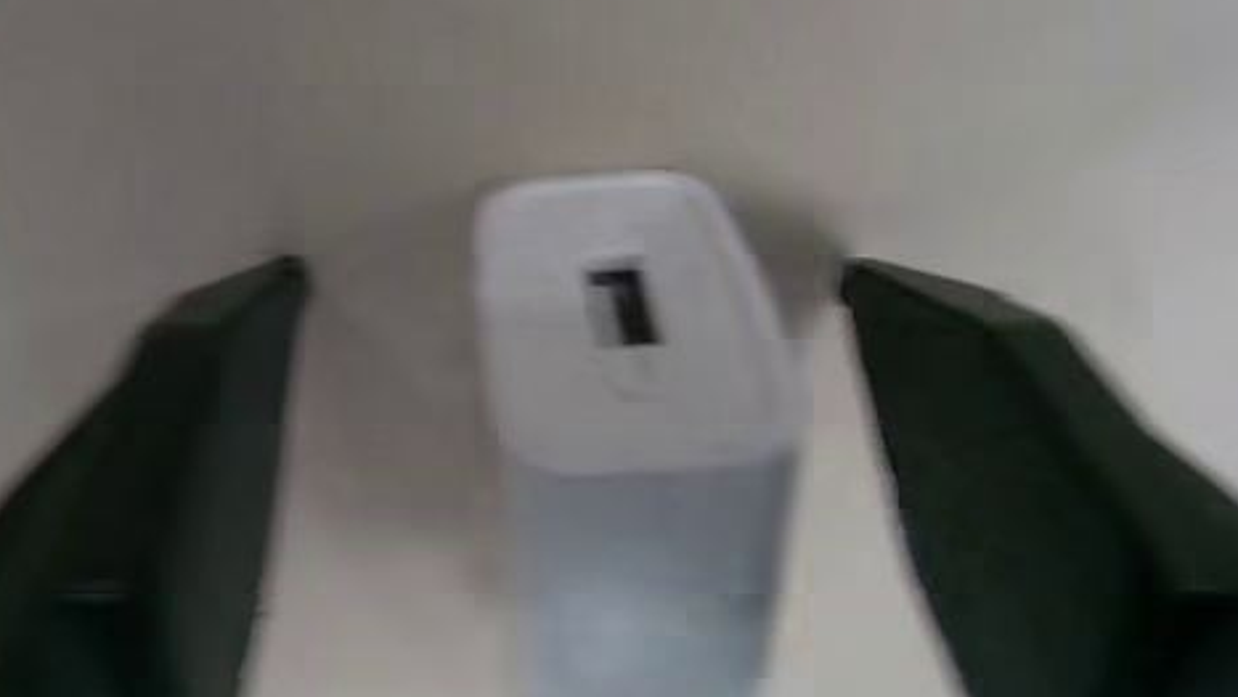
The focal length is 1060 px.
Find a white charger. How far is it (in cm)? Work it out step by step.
Pixel: (637, 422)
Edge pixels: (504, 505), (794, 477)
Span in pixels = sqrt((794 - 504)**2 + (505 - 477)**2) = 291 px
Real span ~ 2.3 cm
Distance = focal length * real span / span in pixels = 1060 * 2.3 / 291 = 8.4 cm
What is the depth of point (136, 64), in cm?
8.6
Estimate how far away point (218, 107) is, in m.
0.089
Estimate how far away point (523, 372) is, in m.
0.086
